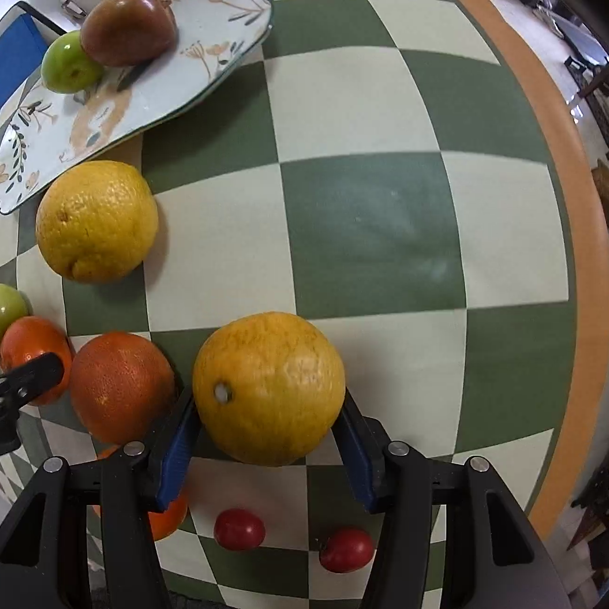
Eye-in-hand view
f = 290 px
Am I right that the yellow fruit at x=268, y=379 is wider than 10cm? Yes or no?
No
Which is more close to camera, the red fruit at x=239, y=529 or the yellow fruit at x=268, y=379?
It's the yellow fruit.
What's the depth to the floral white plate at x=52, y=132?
Looks like 154mm.
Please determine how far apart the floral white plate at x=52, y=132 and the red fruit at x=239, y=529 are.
roughly 320mm
